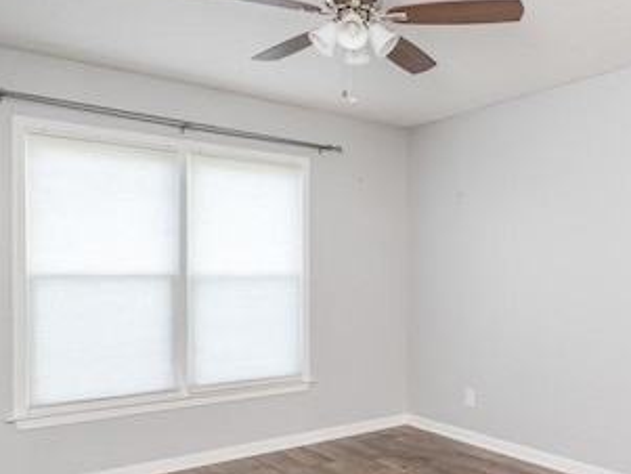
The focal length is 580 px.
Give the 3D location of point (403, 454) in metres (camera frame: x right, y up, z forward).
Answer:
(0.67, -1.64, 4.23)

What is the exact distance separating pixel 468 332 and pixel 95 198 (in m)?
2.78

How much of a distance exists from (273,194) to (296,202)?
20 cm

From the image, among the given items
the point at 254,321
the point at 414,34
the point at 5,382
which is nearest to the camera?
the point at 414,34

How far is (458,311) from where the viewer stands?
466 cm

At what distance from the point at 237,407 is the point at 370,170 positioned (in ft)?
7.28

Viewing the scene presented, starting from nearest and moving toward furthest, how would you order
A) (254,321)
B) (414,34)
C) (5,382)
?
(414,34), (5,382), (254,321)

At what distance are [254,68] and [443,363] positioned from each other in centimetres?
268

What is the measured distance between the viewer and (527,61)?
137 inches

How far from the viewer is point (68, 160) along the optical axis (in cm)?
411

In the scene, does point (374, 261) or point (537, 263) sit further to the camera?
point (374, 261)

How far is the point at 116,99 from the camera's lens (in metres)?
4.26

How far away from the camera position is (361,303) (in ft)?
16.5

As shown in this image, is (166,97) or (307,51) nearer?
(307,51)

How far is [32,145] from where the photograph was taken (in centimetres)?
404

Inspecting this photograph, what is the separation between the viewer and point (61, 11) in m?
3.41

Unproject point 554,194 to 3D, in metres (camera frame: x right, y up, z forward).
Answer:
(1.67, 0.31, 3.85)

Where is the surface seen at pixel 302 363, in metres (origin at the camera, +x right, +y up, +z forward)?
(-0.06, -1.03, 4.74)

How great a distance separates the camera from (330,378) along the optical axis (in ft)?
15.8

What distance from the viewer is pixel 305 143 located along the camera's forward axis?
481 centimetres

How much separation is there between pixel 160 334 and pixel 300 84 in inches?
77.2

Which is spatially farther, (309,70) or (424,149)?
(424,149)

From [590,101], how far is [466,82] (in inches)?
33.1
